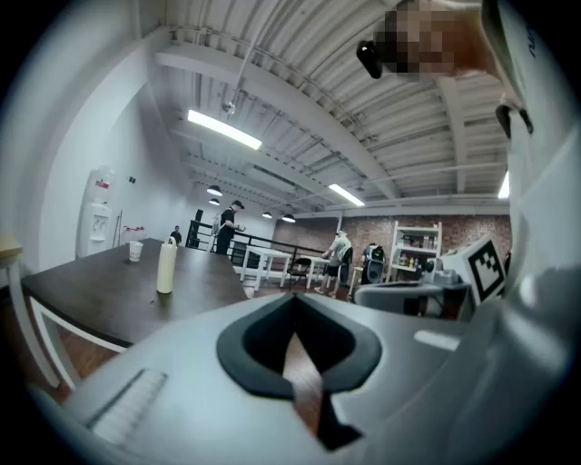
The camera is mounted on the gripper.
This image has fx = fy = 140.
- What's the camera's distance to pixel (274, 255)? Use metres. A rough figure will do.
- approximately 2.6 metres
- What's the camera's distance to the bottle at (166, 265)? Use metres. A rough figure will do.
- approximately 0.4 metres
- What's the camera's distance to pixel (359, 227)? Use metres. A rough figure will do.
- approximately 4.0 metres
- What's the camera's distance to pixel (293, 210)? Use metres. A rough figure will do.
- approximately 5.5 metres
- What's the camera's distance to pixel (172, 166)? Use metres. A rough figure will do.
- approximately 2.8 metres
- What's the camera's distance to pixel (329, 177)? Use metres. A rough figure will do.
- approximately 3.4 metres
